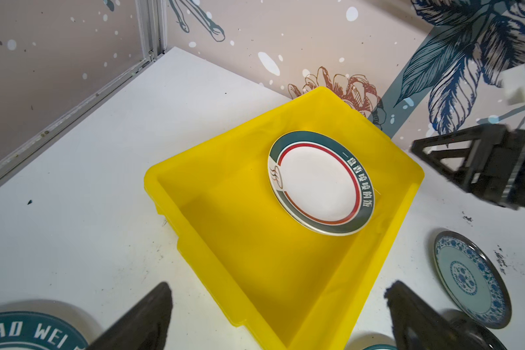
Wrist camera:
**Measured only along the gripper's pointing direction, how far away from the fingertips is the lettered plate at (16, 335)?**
approximately 49 millimeters

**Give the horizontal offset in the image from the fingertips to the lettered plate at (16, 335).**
232 millimeters to the left

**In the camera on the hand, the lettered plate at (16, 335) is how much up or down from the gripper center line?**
126 millimeters down

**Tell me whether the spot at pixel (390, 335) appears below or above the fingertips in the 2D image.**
below

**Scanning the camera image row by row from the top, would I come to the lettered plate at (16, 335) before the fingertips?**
no

